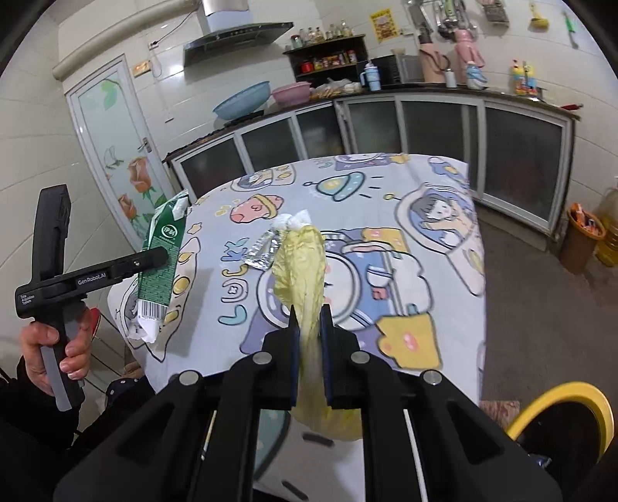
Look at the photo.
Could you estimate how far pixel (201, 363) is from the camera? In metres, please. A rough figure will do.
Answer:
0.26 m
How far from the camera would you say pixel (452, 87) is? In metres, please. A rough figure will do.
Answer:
0.96 m
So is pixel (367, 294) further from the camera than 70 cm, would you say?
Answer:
No
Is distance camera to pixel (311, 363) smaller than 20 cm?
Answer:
Yes
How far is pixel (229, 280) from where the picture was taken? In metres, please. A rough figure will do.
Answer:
0.40 m
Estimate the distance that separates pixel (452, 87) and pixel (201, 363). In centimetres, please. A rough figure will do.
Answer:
165 cm
